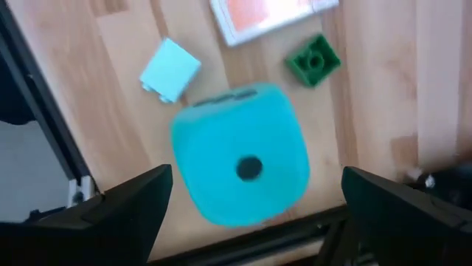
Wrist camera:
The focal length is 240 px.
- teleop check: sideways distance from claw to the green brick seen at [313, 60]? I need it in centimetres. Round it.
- right: 5 cm
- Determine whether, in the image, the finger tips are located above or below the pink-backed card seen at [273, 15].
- below
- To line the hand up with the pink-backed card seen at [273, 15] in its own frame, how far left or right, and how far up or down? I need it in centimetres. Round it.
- right: 2 cm and up: 8 cm
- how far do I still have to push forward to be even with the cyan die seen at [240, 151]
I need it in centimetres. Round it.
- about 3 cm
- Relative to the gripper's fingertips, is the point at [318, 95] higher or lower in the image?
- higher
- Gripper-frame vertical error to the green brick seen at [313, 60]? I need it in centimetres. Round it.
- up: 4 cm
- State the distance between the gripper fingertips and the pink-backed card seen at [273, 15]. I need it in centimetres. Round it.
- about 13 cm
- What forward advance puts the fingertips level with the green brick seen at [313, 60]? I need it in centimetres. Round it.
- about 11 cm
